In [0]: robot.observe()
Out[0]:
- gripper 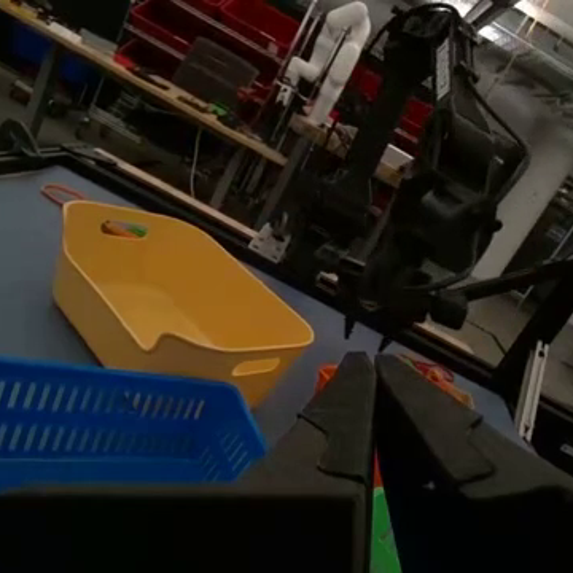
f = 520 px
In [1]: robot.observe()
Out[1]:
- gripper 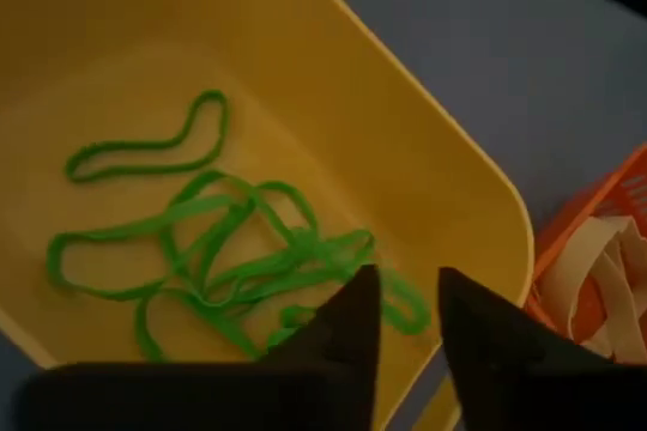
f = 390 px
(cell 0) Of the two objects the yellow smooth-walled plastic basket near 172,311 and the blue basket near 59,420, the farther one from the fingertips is the yellow smooth-walled plastic basket.
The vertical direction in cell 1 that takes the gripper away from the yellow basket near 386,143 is down.
